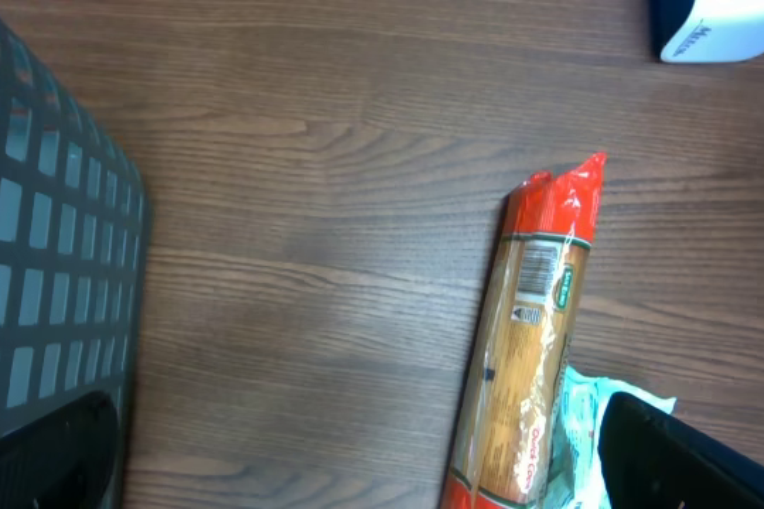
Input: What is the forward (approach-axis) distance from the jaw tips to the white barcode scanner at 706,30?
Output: Approximately 325mm.
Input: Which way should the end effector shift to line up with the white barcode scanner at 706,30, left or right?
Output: Right.
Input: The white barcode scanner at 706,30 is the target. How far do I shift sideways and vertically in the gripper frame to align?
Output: 277mm to the right / 74mm up.
